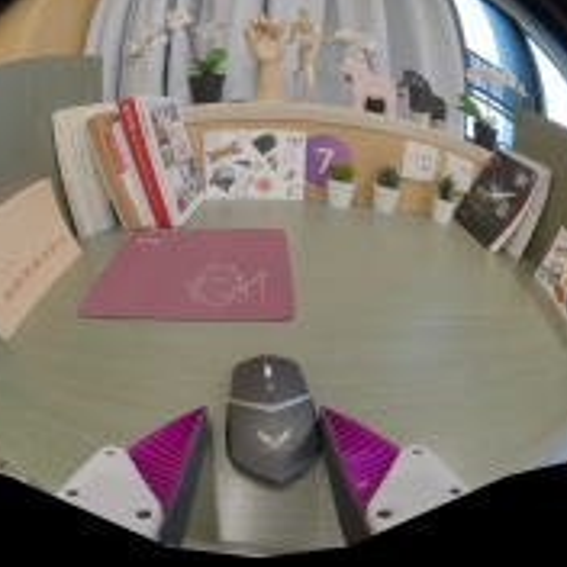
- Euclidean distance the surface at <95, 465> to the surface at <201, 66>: 70.3 centimeters
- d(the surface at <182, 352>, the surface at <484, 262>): 53.6 centimeters
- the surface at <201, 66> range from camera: 47.2 centimeters
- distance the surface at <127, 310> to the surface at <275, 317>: 16.8 centimeters
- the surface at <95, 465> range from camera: 7.2 centimeters
